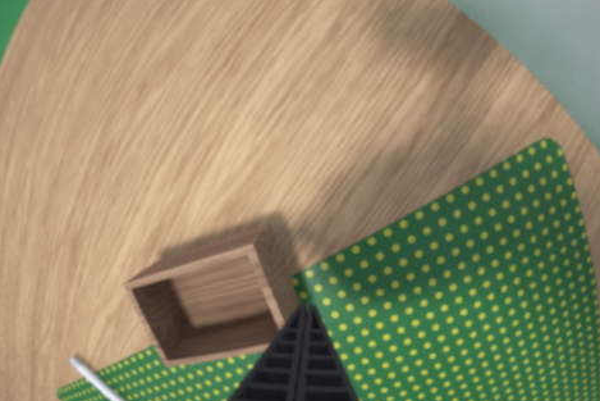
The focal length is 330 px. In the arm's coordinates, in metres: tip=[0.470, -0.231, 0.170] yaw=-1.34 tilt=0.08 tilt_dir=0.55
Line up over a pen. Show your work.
Pen: at (111, 393)
Spot straight below the gripper: (317, 264)
Gap right in the image ≈ -0.215 m
Gap up in the image ≈ -0.159 m
Image right, in the arm's axes = (cos(yaw), sin(yaw)) = (cos(-1.34), sin(-1.34)) = (0.229, -0.973)
Image up, in the arm's axes = (-sin(yaw), cos(yaw)) = (0.973, 0.229)
Move = gap right · image right + gap up · image up = -0.215 · (0.229, -0.973) + (-0.159) · (0.973, 0.229) = (-0.204, 0.173) m
Goal = tip + move = (0.470, -0.231) + (-0.204, 0.173) = (0.266, -0.058) m
Distance to move = √((-0.204)² + 0.173²) = 0.267 m
Already lined up (within 0.02 m)? 0.267 ≥ 0.02, so no
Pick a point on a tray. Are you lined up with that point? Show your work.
Tray: at (215, 299)
Spot straight below the gripper: (317, 264)
Gap right in the image ≈ -0.076 m
Gap up in the image ≈ -0.030 m
Image right, in the arm's axes = (cos(yaw), sin(yaw)) = (cos(-1.34), sin(-1.34)) = (0.229, -0.973)
Image up, in the arm's axes = (-sin(yaw), cos(yaw)) = (0.973, 0.229)
Move = gap right · image right + gap up · image up = -0.076 · (0.229, -0.973) + (-0.030) · (0.973, 0.229) = (-0.047, 0.067) m
Goal = tip + move = (0.470, -0.231) + (-0.047, 0.067) = (0.423, -0.164) m
Distance to move = √((-0.047)² + 0.067²) = 0.082 m
Lined up (within 0.02 m)? 0.082 ≥ 0.02, so no
